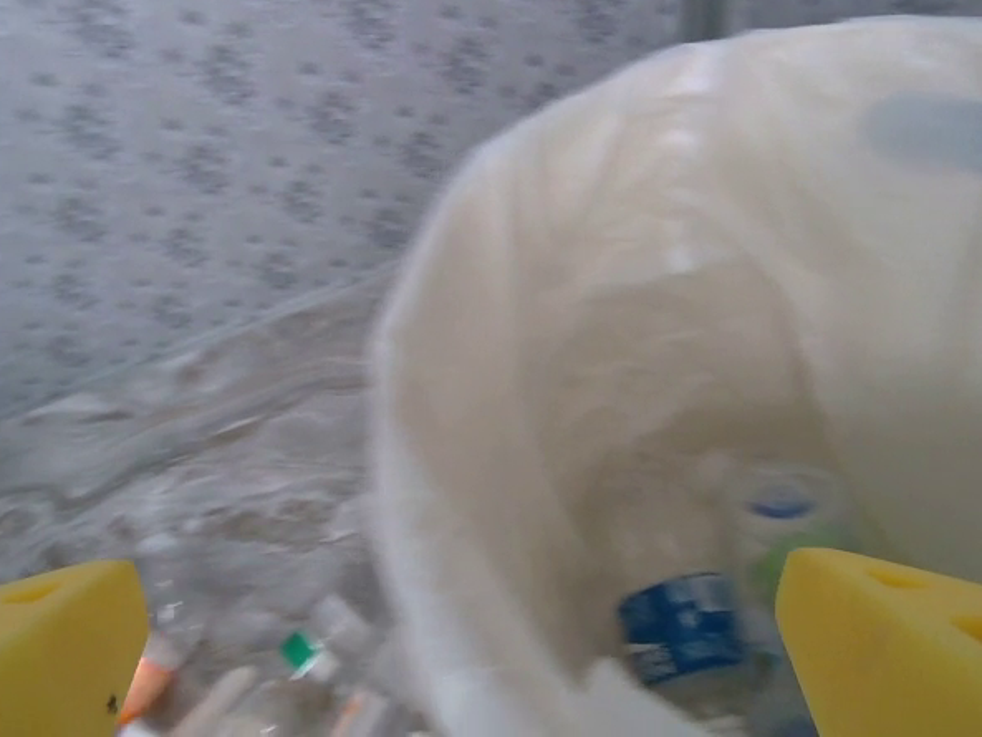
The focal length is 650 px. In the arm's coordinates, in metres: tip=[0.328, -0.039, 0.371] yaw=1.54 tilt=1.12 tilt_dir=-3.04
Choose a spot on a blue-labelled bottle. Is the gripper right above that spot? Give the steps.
Blue-labelled bottle: pixel (676, 625)
Spot straight below the gripper: (539, 676)
Gap right in the image ≈ 0.043 m
Gap up in the image ≈ 0.060 m
Image right, in the arm's axes = (cos(yaw), sin(yaw)) = (cos(1.54), sin(1.54)) = (0.031, 1.000)
Image up, in the arm's axes = (-sin(yaw), cos(yaw)) = (-1.000, 0.031)
Move = gap right × image right + gap up × image up = 0.043 × (0.031, 1.000) + 0.060 × (-1.000, 0.031) = (-0.059, 0.045) m
Target = tip + move = (0.328, -0.039) + (-0.059, 0.045) = (0.269, 0.006) m
Length of the move = √((-0.059)² + 0.045²) = 0.074 m
Lined up (within 0.02 m)? 0.074 ≥ 0.02, so no
